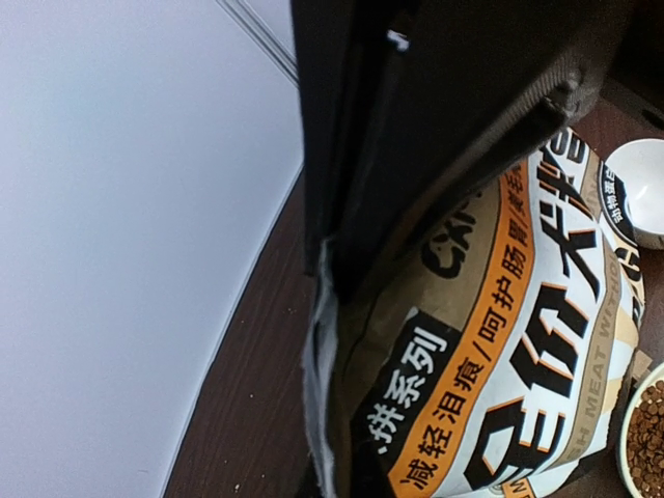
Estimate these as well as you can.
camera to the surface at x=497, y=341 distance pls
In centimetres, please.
It's about 10.7 centimetres away.
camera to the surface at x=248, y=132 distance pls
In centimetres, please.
It's about 66.3 centimetres away.
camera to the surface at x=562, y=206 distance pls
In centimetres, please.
It's about 13.7 centimetres away.
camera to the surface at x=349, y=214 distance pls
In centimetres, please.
It's about 6.6 centimetres away.
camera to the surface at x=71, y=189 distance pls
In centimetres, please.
It's about 41.7 centimetres away.
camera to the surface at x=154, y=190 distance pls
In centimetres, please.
It's about 52.4 centimetres away.
